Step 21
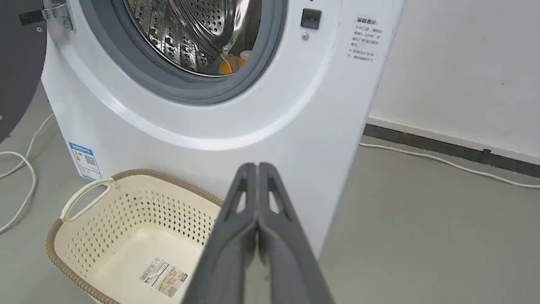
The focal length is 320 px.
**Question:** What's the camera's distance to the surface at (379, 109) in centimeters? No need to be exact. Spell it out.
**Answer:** ninety-eight centimetres

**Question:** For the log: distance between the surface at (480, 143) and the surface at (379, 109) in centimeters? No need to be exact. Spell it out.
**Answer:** thirty centimetres

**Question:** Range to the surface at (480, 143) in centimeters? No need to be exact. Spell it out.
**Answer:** ninety-three centimetres

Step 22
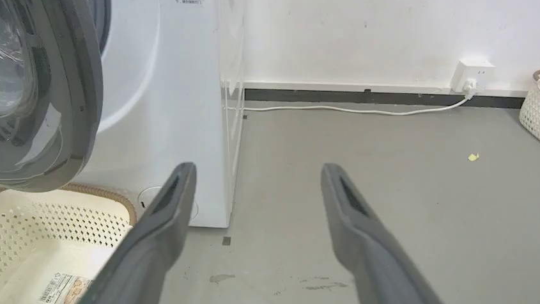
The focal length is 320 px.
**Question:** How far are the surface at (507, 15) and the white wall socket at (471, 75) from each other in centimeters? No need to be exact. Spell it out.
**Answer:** eighteen centimetres

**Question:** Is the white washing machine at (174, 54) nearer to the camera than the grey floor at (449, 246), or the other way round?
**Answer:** the white washing machine

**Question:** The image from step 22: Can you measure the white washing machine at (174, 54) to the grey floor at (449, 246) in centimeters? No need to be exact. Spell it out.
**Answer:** sixty-four centimetres

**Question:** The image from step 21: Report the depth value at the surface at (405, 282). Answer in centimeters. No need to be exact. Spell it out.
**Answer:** sixty-six centimetres

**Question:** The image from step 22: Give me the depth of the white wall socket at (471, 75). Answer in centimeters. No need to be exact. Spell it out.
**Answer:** ninety-seven centimetres

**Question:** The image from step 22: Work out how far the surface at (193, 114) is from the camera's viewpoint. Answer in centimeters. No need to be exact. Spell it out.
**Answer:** forty-five centimetres

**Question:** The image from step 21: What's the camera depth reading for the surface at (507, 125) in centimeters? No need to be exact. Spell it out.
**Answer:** eighty-nine centimetres

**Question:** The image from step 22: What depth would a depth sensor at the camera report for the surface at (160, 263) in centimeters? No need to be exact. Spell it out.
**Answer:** eight centimetres

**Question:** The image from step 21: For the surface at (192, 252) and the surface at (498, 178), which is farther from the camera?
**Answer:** the surface at (498, 178)

